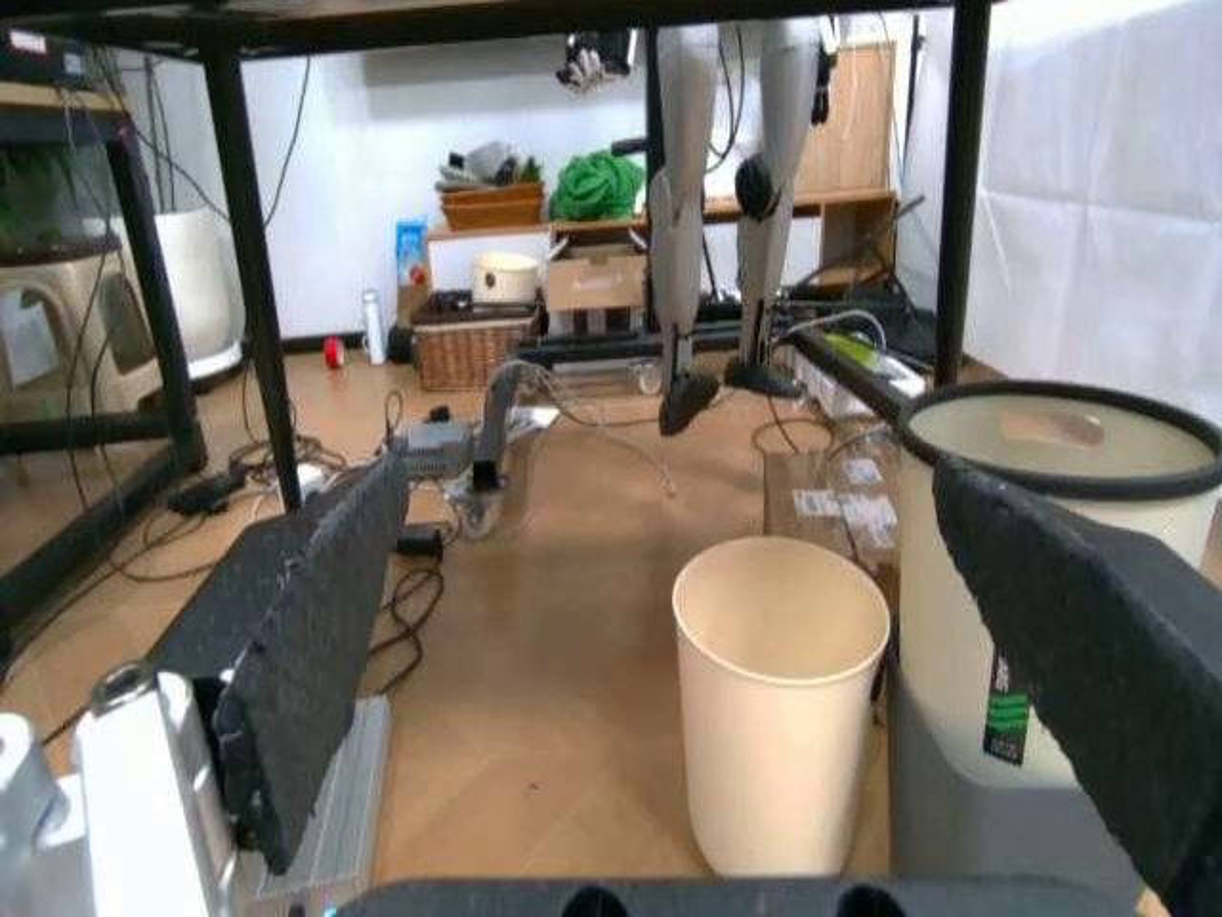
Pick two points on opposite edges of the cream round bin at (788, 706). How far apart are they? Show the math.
Actual size ≈ 19.0 cm
Opposite edges: (680, 706), (869, 706)
Apparent size = 869 - 680 = 189 px
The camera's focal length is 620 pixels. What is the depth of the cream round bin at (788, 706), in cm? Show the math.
Depth = focal length · actual size / apparent size = 620 · 19.0 / 189 = 62.3 cm
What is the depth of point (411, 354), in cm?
243.8
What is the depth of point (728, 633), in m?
0.77
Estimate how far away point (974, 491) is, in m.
0.11
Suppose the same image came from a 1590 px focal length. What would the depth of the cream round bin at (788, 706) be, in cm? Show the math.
Depth = focal length · actual size / apparent size = 1590 · 19.0 / 189 = 159.8 cm
